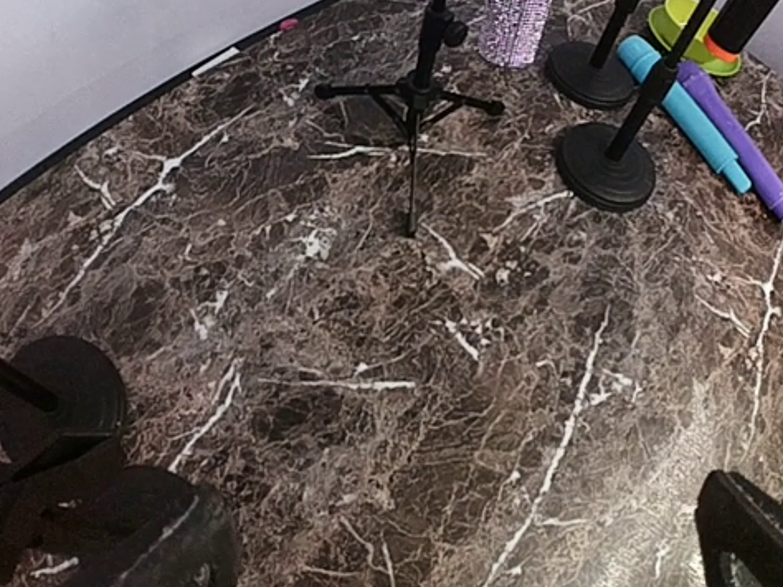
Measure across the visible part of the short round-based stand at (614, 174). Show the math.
Actual size ≈ 10.9 cm
Endpoints: (560, 136), (648, 198)
Size in the image = √((648 - 560)² + (198 - 136)²) = 108 px
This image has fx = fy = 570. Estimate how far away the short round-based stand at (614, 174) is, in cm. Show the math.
Distance from the camera = focal length · actual size / size in the image = 570 · 10.9 / 108 = 57.5 cm
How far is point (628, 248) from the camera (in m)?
0.522
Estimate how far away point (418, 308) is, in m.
0.447
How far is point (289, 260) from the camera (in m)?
0.448
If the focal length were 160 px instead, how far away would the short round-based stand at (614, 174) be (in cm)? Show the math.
Distance from the camera = focal length · actual size / size in the image = 160 · 10.9 / 108 = 16.1 cm
